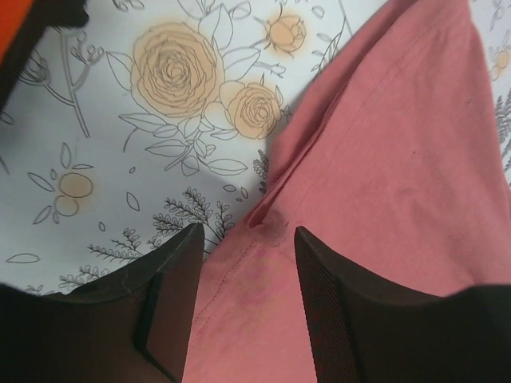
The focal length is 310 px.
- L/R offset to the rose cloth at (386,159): 83 millimetres right
